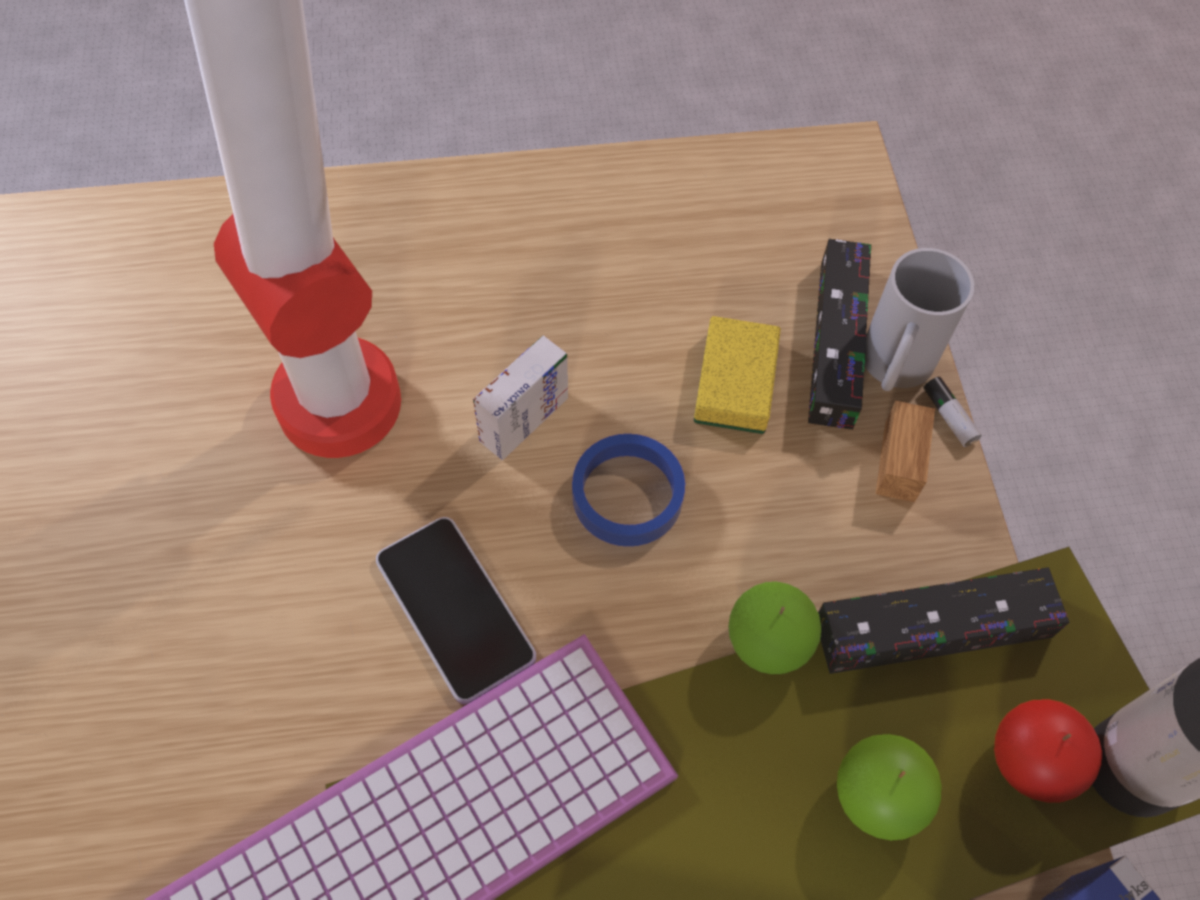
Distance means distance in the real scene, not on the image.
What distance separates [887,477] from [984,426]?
1.00 m

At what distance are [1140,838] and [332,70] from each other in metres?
1.90

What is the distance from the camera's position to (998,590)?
35.47 inches

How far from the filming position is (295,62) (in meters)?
0.67

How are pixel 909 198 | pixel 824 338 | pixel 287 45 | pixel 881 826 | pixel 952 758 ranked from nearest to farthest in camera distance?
pixel 287 45, pixel 881 826, pixel 952 758, pixel 824 338, pixel 909 198

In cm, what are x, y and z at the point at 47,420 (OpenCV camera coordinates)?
(-48.1, -2.6, 100.3)

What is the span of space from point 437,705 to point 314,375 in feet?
0.91

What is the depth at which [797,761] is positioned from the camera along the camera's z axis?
873 mm

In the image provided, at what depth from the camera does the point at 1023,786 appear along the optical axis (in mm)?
829

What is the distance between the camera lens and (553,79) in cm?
222.5

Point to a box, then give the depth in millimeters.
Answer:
(940,620), 889 millimeters

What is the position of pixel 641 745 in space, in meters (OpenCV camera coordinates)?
(0.031, 0.221, 0.860)

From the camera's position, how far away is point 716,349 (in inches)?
39.94

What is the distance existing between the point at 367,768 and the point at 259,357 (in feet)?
1.29

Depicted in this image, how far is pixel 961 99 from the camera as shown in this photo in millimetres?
2218

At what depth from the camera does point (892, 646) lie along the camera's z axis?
0.88 metres

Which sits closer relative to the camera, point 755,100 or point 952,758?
point 952,758

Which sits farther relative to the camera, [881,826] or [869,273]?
[869,273]
